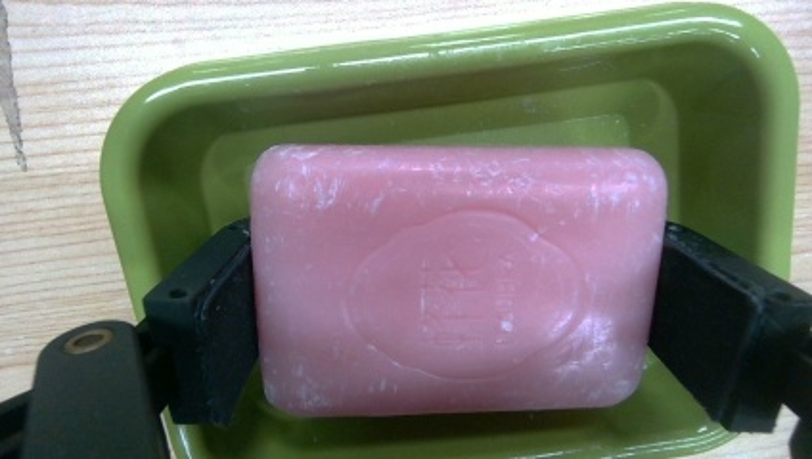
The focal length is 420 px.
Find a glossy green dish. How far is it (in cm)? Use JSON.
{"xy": [663, 81], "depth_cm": 9.1}
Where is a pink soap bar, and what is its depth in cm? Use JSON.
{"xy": [458, 262], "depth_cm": 6.9}
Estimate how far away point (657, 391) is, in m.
0.100
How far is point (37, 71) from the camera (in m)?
0.104
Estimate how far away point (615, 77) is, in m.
0.092
